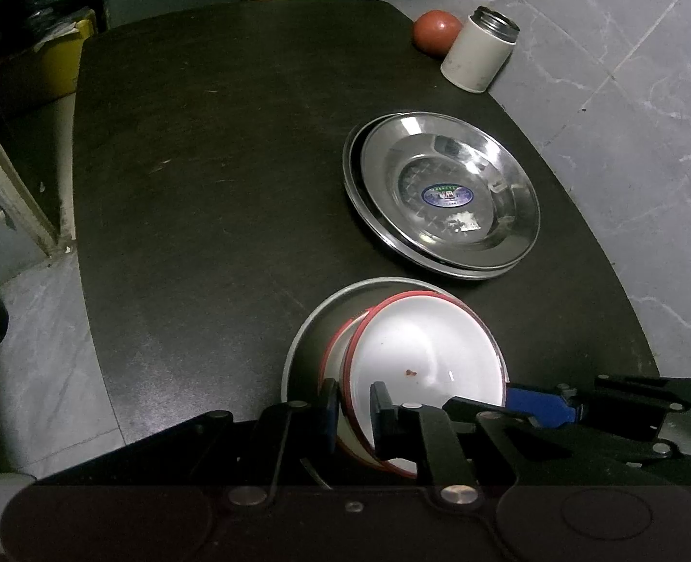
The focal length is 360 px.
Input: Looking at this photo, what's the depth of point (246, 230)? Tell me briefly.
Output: Approximately 24.6 centimeters.
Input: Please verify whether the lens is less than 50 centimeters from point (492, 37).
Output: yes
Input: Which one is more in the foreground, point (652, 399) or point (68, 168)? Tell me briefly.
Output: Pretty sure it's point (652, 399).
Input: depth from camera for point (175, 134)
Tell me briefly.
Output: Roughly 26.7 centimeters from the viewpoint.
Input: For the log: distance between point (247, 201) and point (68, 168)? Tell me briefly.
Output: 128.3 centimeters or so.
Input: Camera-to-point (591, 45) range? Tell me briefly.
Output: Around 25.8 centimeters.
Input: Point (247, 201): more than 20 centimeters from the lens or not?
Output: yes
